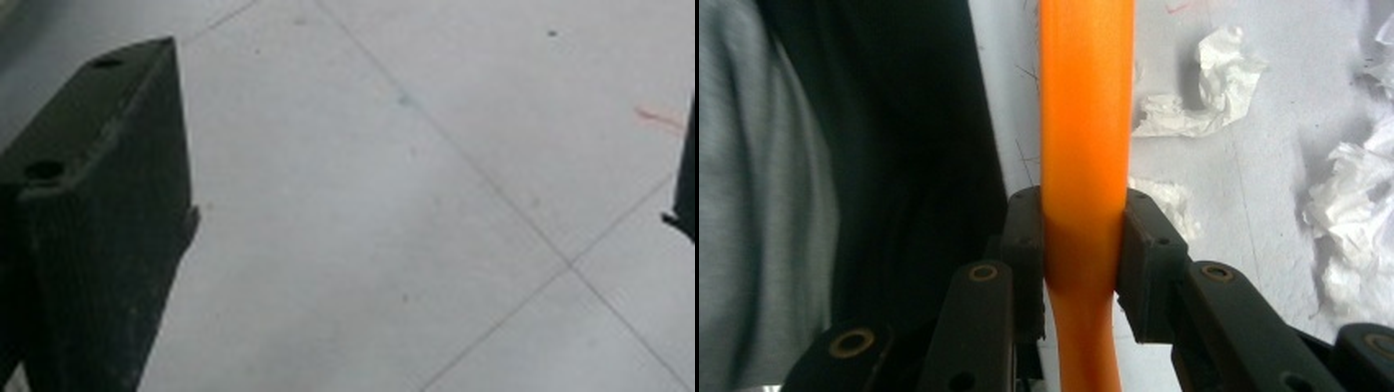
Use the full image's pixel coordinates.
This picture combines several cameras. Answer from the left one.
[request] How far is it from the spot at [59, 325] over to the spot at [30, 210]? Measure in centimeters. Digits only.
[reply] 1.3
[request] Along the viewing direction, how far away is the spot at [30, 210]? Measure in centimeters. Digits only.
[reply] 7.7
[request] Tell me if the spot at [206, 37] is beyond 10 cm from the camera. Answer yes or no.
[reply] yes
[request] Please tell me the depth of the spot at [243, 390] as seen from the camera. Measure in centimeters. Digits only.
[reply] 14.8
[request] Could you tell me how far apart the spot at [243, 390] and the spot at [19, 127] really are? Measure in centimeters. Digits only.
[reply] 7.5
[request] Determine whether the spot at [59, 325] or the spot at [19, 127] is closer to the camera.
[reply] spot at [59, 325]
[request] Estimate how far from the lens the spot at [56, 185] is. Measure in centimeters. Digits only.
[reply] 7.8
